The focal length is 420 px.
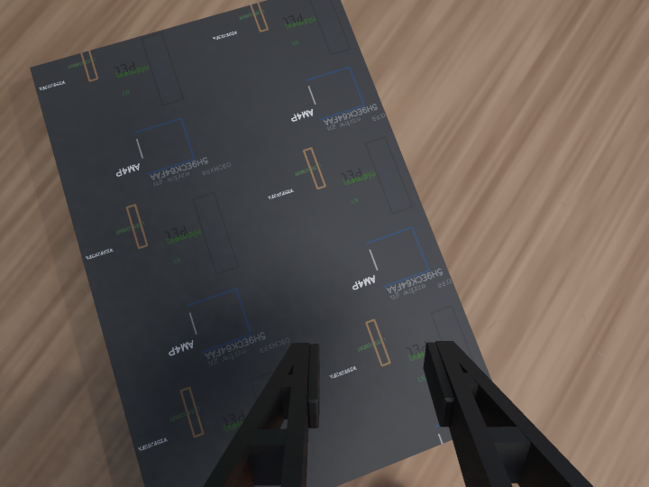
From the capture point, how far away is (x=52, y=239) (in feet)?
0.647

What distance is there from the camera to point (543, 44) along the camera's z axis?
225mm

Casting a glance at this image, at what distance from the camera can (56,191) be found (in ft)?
0.659

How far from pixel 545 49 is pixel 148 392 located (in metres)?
0.259

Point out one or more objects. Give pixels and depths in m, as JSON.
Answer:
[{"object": "book", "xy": [251, 236], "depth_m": 0.188}]

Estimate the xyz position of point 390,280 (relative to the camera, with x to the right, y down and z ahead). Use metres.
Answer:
(0.030, 0.017, 0.187)

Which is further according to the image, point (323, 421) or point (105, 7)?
point (105, 7)

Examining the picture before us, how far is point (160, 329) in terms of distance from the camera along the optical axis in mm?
179

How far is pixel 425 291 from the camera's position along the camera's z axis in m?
0.187

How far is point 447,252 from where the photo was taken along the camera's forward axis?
0.671ft

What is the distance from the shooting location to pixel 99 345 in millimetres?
190

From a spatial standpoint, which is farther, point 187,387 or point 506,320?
point 506,320

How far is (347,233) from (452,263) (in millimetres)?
55

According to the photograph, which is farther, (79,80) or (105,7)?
(105,7)

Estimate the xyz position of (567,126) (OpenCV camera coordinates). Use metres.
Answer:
(0.126, -0.061, 0.218)

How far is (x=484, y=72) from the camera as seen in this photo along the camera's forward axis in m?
0.221

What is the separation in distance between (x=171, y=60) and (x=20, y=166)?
0.293 feet

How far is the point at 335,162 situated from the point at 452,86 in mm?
80
